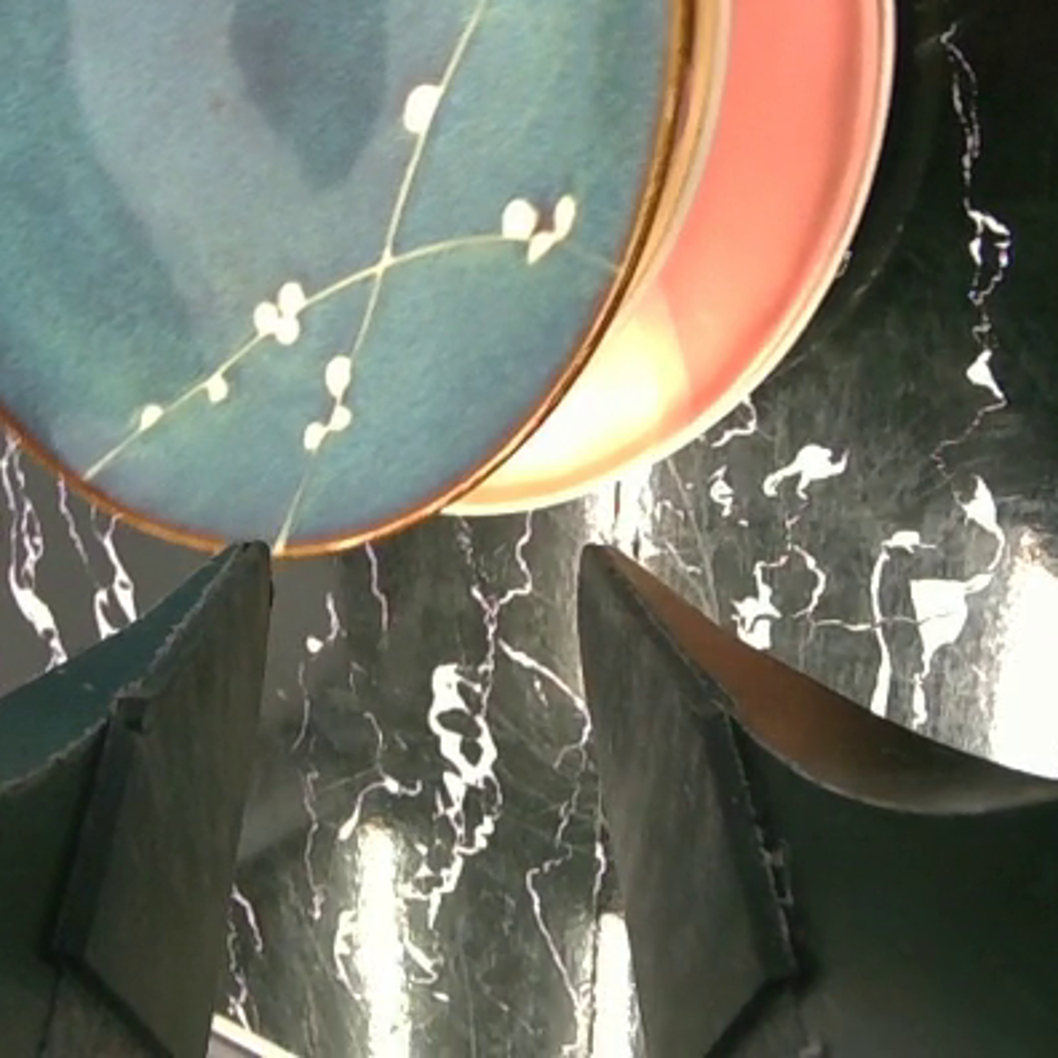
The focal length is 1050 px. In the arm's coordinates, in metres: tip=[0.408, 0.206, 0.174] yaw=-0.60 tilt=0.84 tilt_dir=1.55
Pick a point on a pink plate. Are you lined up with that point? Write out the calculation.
Pink plate: at (746, 276)
Going straight down, the gripper lands at: (676, 430)
Error right in the picture ≈ 0.015 m
Error up in the picture ≈ 0.035 m
Picture right, in the arm's axes = (cos(yaw), sin(yaw)) = (cos(-0.60), sin(-0.60)) = (0.825, -0.565)
Picture up, in the arm's axes = (-sin(yaw), cos(yaw)) = (0.565, 0.825)
Move = error right × picture right + error up × picture up = 0.015 × (0.825, -0.565) + 0.035 × (0.565, 0.825) = (0.032, 0.020) m
New position = tip + move = (0.408, 0.206) + (0.032, 0.020) = (0.440, 0.226) m
Distance to move = √(0.032² + 0.020²) = 0.038 m
Lined up (within 0.02 m)? 0.038 ≥ 0.02, so no
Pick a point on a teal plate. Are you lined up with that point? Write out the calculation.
Teal plate: at (257, 97)
Going straight down, the gripper lands at: (676, 430)
Error right in the picture ≈ -0.075 m
Error up in the picture ≈ 0.074 m
Picture right, in the arm's axes = (cos(yaw), sin(yaw)) = (cos(-0.60), sin(-0.60)) = (0.825, -0.565)
Picture up, in the arm's axes = (-sin(yaw), cos(yaw)) = (0.565, 0.825)
Move = error right × picture right + error up × picture up = -0.075 × (0.825, -0.565) + 0.074 × (0.565, 0.825) = (-0.020, 0.103) m
New position = tip + move = (0.408, 0.206) + (-0.020, 0.103) = (0.388, 0.309) m
Distance to move = √((-0.020)² + 0.103²) = 0.105 m
Lined up (within 0.02 m)? 0.105 ≥ 0.02, so no
